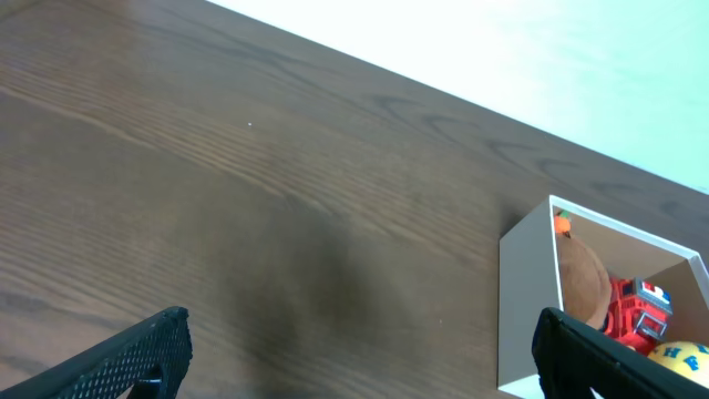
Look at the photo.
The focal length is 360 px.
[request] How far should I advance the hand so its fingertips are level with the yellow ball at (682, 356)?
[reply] about 156 mm
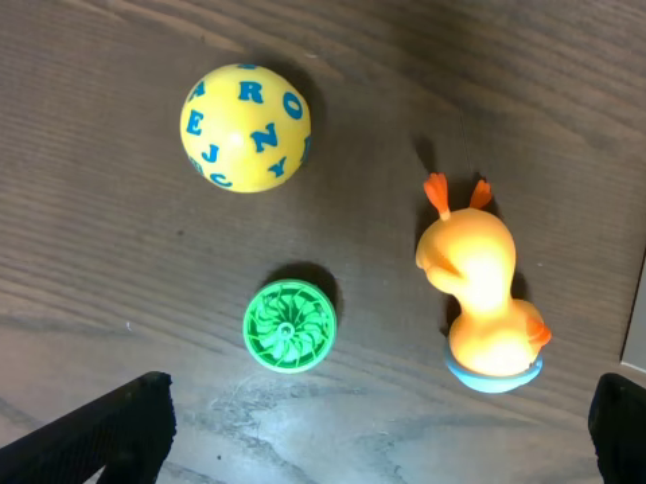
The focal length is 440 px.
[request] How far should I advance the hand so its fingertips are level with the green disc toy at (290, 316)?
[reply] about 127 mm
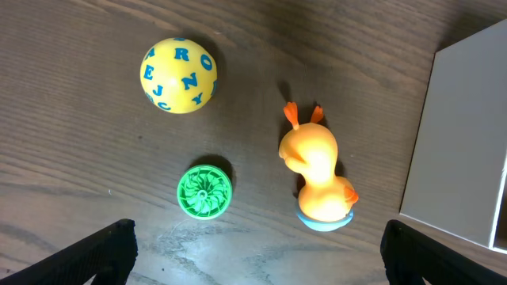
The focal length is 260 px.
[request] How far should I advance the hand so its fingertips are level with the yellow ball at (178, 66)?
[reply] about 137 mm
